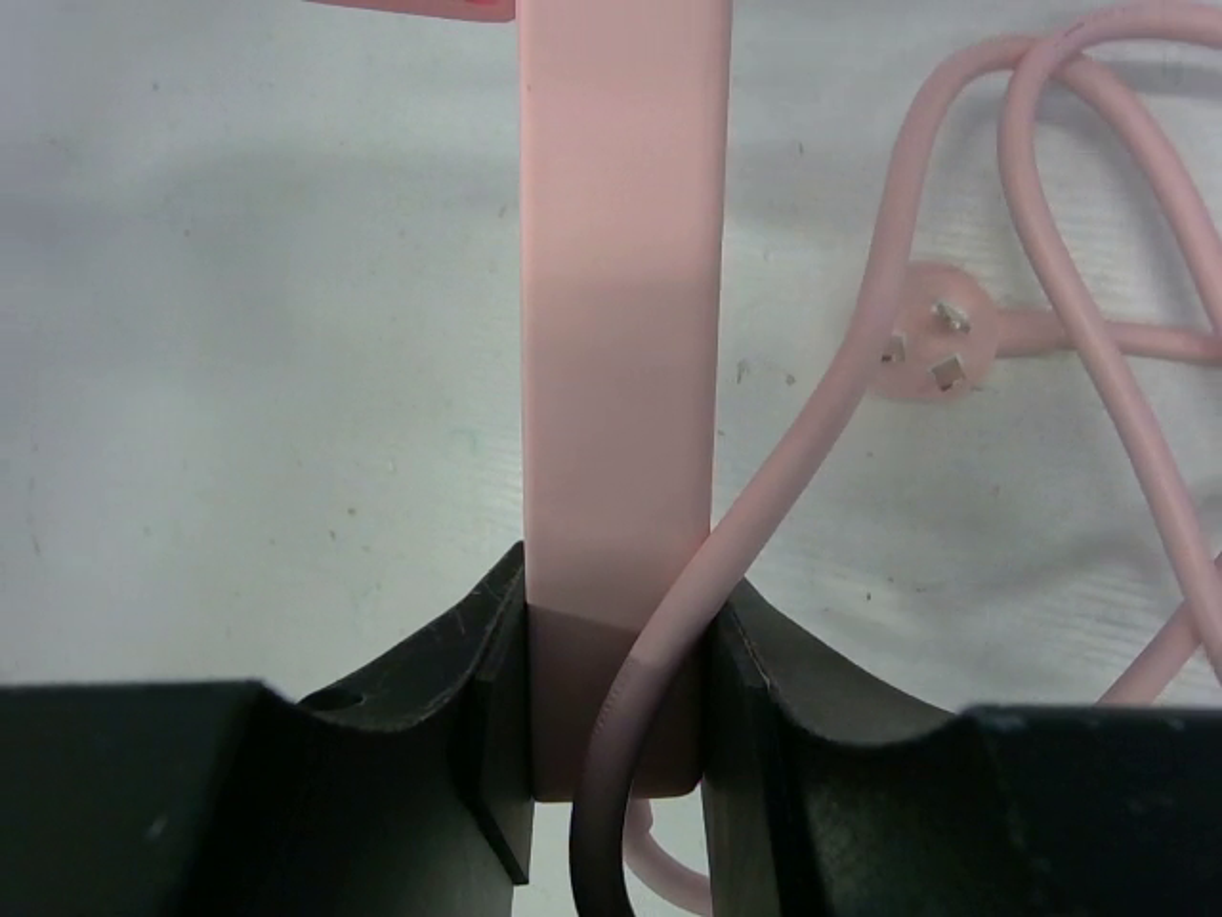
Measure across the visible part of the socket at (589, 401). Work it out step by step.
Actual span ≈ 2.6 cm
Endpoints: (522, 401), (715, 401)
Span in the image = 715 - 522 = 193 px
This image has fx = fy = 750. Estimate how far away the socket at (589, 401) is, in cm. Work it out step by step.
Distance = focal length × actual span / span in the image = 750 × 2.6 / 193 = 10.1 cm
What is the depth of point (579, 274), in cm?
9.8
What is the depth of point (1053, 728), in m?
0.037
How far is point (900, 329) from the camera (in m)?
0.207
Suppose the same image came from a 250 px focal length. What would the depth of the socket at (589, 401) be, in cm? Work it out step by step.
Distance = focal length × actual span / span in the image = 250 × 2.6 / 193 = 3.4 cm
